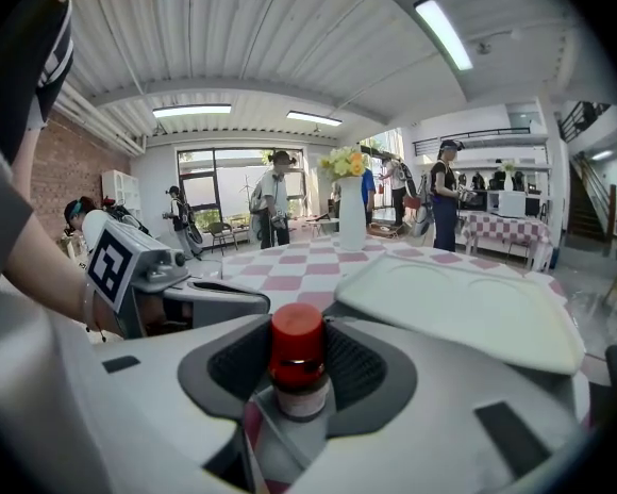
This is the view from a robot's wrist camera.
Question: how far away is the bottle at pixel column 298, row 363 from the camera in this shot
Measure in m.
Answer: 0.09

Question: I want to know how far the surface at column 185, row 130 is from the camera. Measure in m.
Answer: 2.58

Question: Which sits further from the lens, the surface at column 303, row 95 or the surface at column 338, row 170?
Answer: surface at column 303, row 95

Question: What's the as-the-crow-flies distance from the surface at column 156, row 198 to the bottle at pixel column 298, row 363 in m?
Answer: 4.79

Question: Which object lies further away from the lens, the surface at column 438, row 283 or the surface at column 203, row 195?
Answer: surface at column 203, row 195

